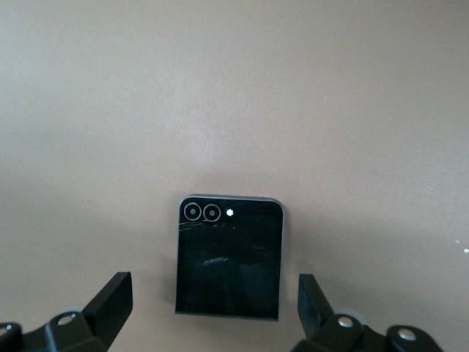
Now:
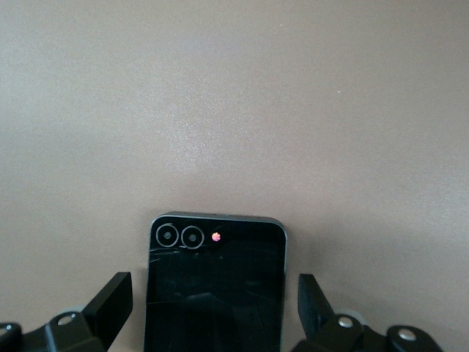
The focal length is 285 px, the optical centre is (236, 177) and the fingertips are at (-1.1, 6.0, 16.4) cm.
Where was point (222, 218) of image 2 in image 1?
[234, 198]
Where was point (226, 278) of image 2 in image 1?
[239, 245]
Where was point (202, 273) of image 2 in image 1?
[219, 240]
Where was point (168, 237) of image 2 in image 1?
[193, 213]
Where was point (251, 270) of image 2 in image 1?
[257, 239]
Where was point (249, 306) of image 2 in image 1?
[254, 264]
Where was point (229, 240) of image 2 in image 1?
[240, 214]
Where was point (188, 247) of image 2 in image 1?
[209, 220]
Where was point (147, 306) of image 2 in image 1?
[178, 267]
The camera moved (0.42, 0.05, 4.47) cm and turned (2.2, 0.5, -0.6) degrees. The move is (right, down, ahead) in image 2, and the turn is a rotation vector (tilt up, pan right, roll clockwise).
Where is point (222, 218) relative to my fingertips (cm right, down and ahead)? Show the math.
Match in image 1: (234, 198)
Lens distortion: small
With the camera's turn undone = (234, 198) rotated by (-2.2, -0.5, 0.6) degrees = (231, 209)
Parallax in x = 231 − 222 = 9 px, too small to triangulate
Estimated depth ≈ 15.5 cm
Right of the camera = (x − centre x) × depth ÷ focal length = (222 − 236) × 15.5 ÷ 285 = -0.8 cm
Down from the camera = (y − centre y) × depth ÷ focal length = (218 − 177) × 15.5 ÷ 285 = 2.2 cm
Offset = (right, down, depth) − fingertips = (-0.8, 2.2, 15.5) − (-1.1, 6.0, 16.4) = (0.3, -3.8, -0.9) cm
Would the fingertips close on that exact spot? no
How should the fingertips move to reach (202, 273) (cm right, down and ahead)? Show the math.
Match in image 1: (219, 240)
Lens distortion: small
With the camera's turn undone = (219, 240) rotated by (-2.2, -0.5, 0.6) degrees = (216, 251)
Parallax in y = 251 − 273 = -22 px
Pixels from centre = 251 − 177 = 74 px
Depth = (focal length × move down − pixels from centre × move ahead) ÷ parallax = (285 × 0.05 − 74 × 4.47) ÷ (-22) = (14.25 − 330.78) ÷ (-22) = -316.53 ÷ (-22) = 14.4 cm
Right of the camera = (x − centre x) × depth ÷ focal length = (202 − 236) × 14.4 ÷ 285 = -1.7 cm
Down from the camera = (y − centre y) × depth ÷ focal length = (273 − 177) × 14.4 ÷ 285 = 4.9 cm
Offset = (right, down, depth) − fingertips = (-1.7, 4.9, 14.4) − (-1.1, 6.0, 16.4) = (-0.6, -1.1, -2.0) cm
Would the fingertips close on that exact spot? maybe
